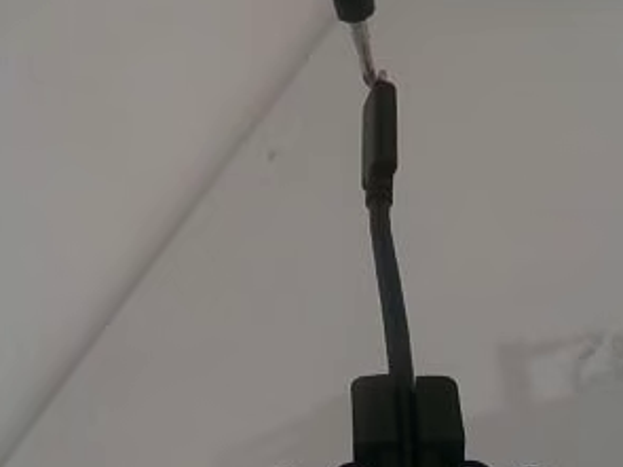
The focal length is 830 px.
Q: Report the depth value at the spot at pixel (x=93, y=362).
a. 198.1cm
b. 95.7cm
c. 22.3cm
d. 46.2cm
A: d
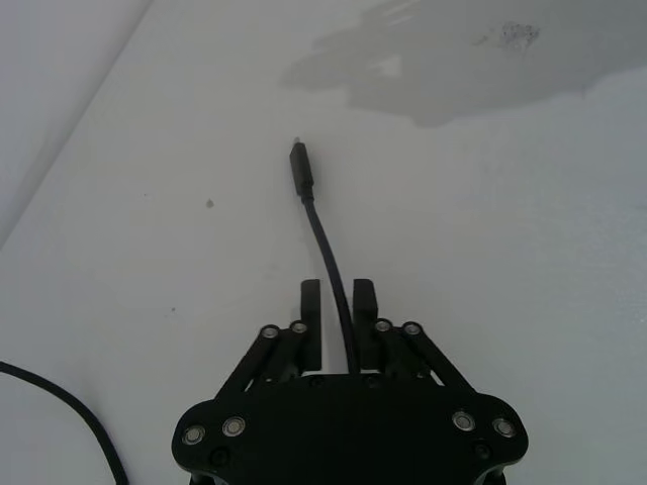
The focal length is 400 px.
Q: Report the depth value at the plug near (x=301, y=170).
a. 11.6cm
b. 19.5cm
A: b
